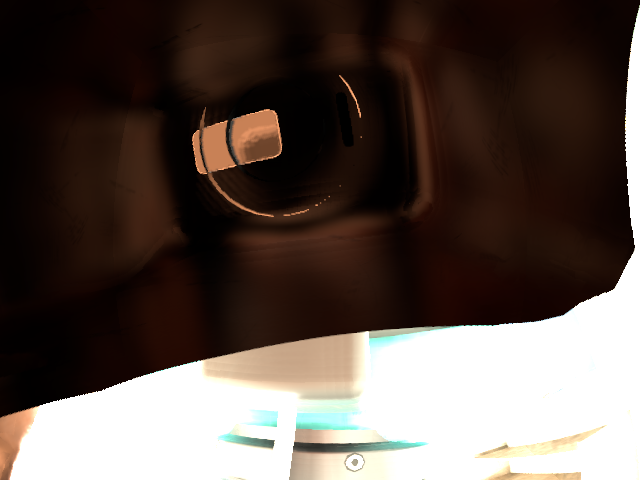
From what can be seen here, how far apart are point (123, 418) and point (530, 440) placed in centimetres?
338.7

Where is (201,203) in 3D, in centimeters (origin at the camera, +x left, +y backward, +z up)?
(3.2, -6.6, 1.0)

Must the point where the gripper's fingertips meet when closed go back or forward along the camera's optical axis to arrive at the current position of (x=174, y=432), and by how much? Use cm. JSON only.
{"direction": "forward", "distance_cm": 131.2}

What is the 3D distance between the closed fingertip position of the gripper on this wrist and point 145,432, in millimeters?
2145

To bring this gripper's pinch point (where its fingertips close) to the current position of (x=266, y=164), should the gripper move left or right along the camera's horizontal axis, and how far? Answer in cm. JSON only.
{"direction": "left", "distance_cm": 1.7}

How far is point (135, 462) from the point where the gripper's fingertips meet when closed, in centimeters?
224.6

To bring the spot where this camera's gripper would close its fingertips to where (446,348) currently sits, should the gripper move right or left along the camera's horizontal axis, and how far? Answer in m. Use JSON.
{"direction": "right", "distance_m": 0.026}

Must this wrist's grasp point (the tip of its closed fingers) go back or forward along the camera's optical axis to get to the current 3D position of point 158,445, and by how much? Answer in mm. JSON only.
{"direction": "forward", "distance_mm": 1100}

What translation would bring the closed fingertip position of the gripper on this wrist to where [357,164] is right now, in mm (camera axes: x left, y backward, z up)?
(-4, 97, -14)

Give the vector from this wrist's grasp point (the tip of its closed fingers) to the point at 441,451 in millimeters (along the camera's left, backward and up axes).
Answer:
(-1223, -1694, -2167)

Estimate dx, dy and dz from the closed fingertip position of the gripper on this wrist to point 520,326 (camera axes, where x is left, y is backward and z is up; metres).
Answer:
(-1.197, -1.042, -0.550)

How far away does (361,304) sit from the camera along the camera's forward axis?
0.079 feet

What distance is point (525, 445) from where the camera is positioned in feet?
4.280

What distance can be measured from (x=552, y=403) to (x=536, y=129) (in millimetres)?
2423

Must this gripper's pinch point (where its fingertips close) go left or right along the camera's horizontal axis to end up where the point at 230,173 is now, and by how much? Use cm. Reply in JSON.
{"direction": "left", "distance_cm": 2.7}

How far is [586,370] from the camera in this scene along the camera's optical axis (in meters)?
0.813

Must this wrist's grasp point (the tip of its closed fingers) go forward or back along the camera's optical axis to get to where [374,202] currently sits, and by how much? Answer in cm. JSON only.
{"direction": "back", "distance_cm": 9.6}

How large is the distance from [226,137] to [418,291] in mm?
56

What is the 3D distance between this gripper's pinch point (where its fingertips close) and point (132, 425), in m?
2.334

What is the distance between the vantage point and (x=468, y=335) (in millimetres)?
55
